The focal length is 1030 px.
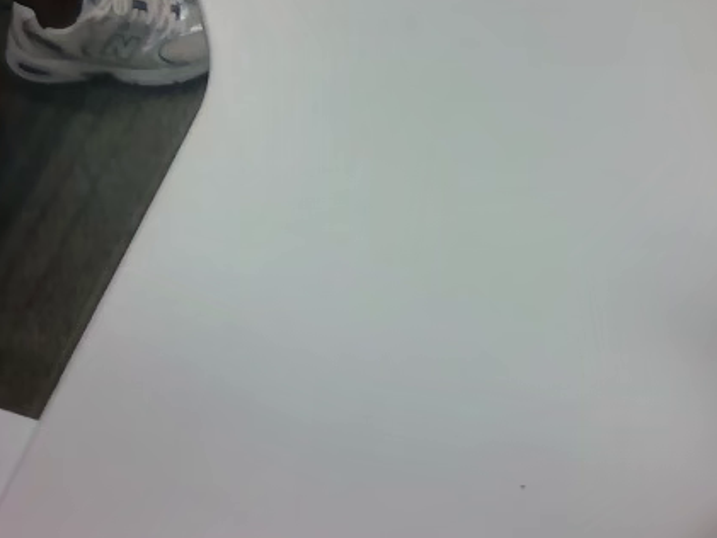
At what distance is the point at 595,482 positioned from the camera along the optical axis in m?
0.224

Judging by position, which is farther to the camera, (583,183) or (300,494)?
(583,183)

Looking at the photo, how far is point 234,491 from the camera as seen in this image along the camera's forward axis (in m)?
0.222

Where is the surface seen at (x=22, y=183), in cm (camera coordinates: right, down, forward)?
(-36.5, -9.4, 112.7)

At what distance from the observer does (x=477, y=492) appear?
223 mm

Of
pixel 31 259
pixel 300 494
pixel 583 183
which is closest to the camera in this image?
pixel 300 494

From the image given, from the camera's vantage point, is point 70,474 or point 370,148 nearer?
point 70,474

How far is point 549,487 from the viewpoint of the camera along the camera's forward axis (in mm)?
224

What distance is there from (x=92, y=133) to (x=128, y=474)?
0.986m

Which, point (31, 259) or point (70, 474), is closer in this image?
point (70, 474)

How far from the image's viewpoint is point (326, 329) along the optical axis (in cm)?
24.1

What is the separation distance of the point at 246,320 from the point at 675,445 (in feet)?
0.330

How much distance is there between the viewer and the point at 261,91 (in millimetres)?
275

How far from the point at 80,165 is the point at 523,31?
3.033ft

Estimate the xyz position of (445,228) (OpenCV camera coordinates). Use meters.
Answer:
(0.022, -0.010, 0.255)

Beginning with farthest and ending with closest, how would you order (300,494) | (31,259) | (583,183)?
(31,259), (583,183), (300,494)

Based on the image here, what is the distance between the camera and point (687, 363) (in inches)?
9.37

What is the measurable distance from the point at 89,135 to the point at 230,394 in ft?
3.211

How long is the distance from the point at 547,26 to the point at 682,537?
142mm

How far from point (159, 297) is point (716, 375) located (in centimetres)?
13.0

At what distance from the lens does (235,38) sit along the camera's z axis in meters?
0.284

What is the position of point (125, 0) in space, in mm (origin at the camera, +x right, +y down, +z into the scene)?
(-248, -285, 1094)

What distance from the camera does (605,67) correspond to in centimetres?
28.0
